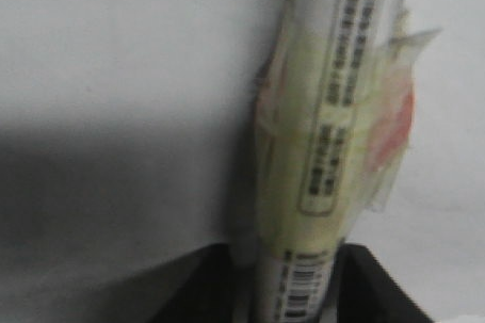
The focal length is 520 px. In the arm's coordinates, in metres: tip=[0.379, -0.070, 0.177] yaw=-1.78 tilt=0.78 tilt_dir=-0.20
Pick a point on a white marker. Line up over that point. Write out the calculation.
White marker: pixel (337, 122)
Going straight down, the gripper lands at: (286, 282)
Offset right in the picture ≈ 0.006 m
Offset up in the picture ≈ 0.017 m
Picture right, in the arm's axes = (cos(yaw), sin(yaw)) = (cos(-1.78), sin(-1.78)) = (-0.208, -0.978)
Picture up, in the arm's axes = (-sin(yaw), cos(yaw)) = (0.978, -0.208)
Move = offset right · picture right + offset up · picture up = 0.006 · (-0.208, -0.978) + 0.017 · (0.978, -0.208) = (0.015, -0.009) m
New position = tip + move = (0.379, -0.070) + (0.015, -0.009) = (0.394, -0.079) m
Length of the move = √(0.015² + (-0.009)²) = 0.017 m
Already lined up (within 0.02 m)? 0.017 < 0.02, so yes
